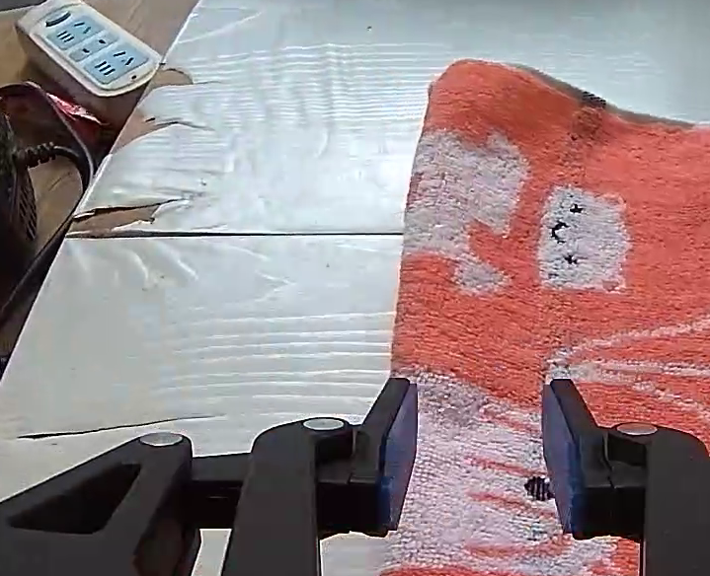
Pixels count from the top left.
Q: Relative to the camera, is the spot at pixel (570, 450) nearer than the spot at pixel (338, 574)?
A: Yes.
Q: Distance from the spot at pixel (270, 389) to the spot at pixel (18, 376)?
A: 4.1 inches.
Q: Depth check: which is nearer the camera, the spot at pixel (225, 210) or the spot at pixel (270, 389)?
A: The spot at pixel (270, 389).
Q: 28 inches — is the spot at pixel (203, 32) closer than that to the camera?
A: Yes.
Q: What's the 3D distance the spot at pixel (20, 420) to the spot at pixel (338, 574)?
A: 5.1 inches.
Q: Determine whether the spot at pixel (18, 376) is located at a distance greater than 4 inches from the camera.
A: Yes.
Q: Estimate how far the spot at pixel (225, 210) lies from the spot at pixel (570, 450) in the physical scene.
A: 9.0 inches.
